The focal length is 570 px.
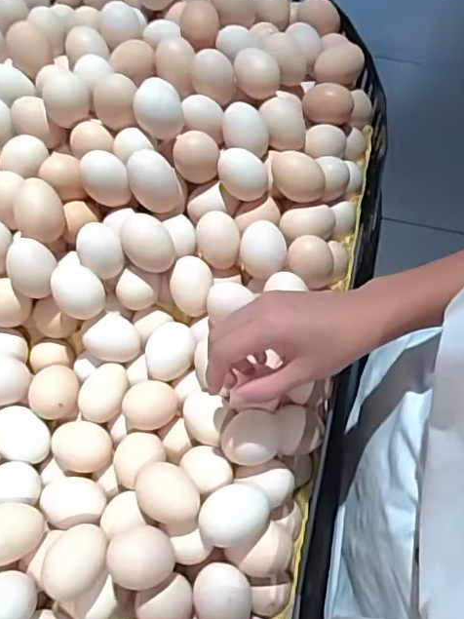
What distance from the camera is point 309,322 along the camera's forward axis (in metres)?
0.378

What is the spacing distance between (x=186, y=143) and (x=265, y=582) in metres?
0.386

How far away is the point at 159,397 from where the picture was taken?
1.624 feet

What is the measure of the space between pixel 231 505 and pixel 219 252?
22.6 cm

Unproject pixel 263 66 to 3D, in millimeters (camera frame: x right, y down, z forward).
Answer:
(31, -233, 550)

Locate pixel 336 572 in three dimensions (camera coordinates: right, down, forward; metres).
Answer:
(0.092, 0.232, 0.491)

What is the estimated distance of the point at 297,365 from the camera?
0.386m

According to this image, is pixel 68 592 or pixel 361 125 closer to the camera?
pixel 68 592

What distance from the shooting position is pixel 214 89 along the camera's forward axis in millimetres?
556

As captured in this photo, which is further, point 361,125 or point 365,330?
point 361,125

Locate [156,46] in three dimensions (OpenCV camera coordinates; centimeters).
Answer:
(-7.6, -26.7, 58.4)

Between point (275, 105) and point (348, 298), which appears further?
point (275, 105)

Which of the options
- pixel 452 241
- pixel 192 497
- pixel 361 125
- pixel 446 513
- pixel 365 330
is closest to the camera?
pixel 446 513

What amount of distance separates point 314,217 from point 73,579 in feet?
1.206

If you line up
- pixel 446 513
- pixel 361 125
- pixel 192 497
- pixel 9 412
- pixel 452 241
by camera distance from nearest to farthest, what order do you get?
pixel 446 513 → pixel 192 497 → pixel 9 412 → pixel 361 125 → pixel 452 241

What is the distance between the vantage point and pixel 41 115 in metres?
0.551

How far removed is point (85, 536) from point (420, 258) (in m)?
1.391

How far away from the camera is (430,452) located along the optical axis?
1.089 ft

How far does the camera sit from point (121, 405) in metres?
0.497

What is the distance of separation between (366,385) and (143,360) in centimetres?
20.8

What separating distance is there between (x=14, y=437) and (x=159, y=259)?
19.4 centimetres

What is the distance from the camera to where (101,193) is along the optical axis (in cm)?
52.5

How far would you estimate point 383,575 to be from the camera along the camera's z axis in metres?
0.379
